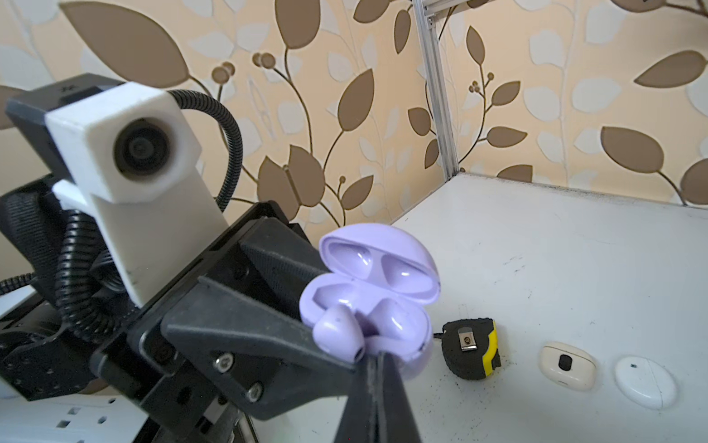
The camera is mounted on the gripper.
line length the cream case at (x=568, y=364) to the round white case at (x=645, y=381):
6.7 centimeters
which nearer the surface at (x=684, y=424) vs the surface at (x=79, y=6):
The surface at (x=684, y=424)
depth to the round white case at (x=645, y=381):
30.2 centimeters
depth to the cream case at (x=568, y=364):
33.9 centimeters
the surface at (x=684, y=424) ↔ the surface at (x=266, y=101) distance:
70.1 centimeters
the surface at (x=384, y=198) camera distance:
81.6 centimeters
